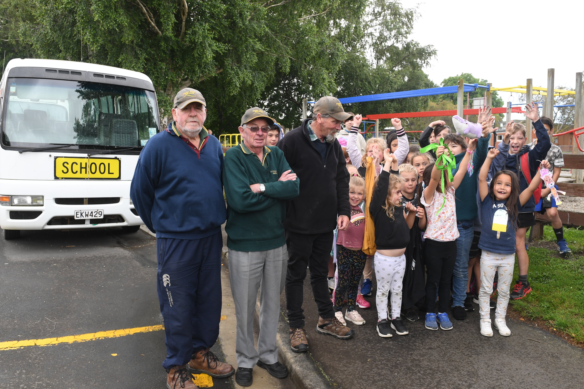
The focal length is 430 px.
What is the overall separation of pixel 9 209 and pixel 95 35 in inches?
336

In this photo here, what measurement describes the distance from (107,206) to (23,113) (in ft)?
5.87

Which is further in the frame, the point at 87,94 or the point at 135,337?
the point at 87,94

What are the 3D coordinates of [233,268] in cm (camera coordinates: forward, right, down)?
(325, -44, 56)

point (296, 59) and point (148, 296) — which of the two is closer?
point (148, 296)

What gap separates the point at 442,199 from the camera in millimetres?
4001

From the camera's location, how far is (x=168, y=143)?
3011mm

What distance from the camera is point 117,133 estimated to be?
6770 millimetres

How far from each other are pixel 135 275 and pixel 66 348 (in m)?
1.91

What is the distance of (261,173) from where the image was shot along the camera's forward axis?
3.18 metres

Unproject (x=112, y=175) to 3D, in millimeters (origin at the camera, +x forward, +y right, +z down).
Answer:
(6548, -2727, -299)

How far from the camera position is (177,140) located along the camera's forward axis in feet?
10.0

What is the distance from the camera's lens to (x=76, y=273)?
18.0 ft

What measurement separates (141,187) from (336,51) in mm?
19478

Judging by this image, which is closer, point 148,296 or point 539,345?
point 539,345

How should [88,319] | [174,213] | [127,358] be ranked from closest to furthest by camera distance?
[174,213]
[127,358]
[88,319]

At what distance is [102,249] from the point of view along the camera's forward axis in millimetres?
6654

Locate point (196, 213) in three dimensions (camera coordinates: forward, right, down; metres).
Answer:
(2.99, -0.67, 0.13)

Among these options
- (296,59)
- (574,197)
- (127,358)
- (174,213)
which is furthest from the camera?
(296,59)

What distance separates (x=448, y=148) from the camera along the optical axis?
3.90 meters

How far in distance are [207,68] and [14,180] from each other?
371 inches

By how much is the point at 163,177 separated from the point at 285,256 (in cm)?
110

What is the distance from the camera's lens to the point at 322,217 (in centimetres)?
359
